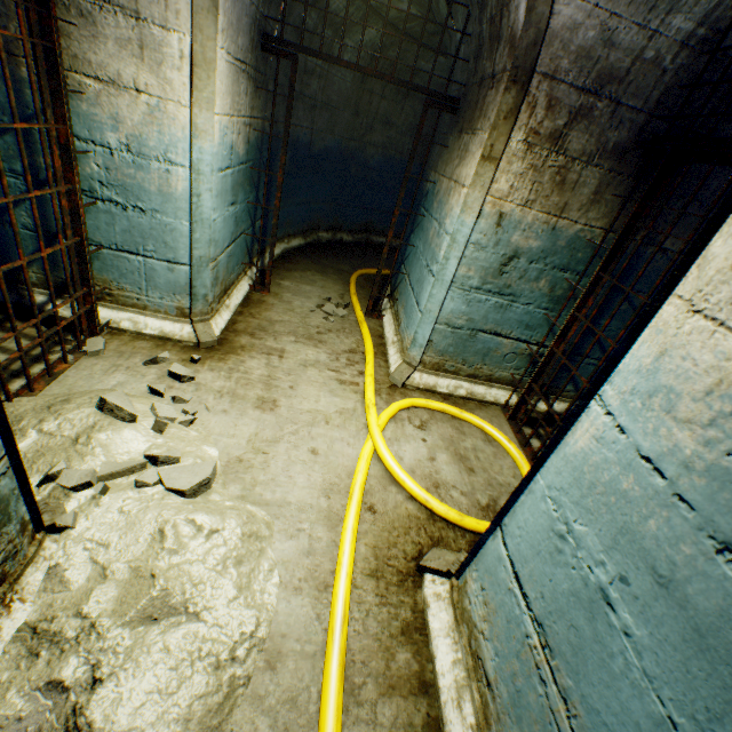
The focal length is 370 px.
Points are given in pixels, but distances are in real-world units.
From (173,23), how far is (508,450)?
3.38 metres

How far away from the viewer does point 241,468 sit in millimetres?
2090

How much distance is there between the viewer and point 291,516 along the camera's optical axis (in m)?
1.92

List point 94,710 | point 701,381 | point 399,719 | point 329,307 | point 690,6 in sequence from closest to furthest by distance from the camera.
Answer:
point 701,381 < point 94,710 < point 399,719 < point 690,6 < point 329,307

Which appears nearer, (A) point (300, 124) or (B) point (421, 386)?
(B) point (421, 386)

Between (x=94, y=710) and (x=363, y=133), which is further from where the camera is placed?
(x=363, y=133)

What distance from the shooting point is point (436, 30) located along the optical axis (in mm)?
4793

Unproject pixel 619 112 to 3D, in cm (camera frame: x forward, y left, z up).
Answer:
(223, -155, 155)

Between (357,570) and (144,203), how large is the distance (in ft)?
8.57

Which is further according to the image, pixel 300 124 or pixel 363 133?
pixel 363 133

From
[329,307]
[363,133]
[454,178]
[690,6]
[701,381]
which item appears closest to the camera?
[701,381]

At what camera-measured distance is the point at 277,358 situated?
3086 millimetres

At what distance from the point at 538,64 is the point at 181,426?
2.95m

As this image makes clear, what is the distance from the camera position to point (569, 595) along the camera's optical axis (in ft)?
3.41

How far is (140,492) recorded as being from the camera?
1.67 m

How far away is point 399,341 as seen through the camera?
3.56 metres

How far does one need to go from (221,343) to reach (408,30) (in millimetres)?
4969

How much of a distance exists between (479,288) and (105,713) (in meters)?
2.91

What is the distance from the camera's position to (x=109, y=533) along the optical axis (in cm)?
148

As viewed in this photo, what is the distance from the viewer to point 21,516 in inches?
50.5

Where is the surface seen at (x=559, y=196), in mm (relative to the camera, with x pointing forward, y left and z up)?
(2492, -1320, 1157)

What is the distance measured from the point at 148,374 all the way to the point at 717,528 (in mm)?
2857

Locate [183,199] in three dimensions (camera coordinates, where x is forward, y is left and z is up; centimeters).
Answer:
(245, 122, 111)
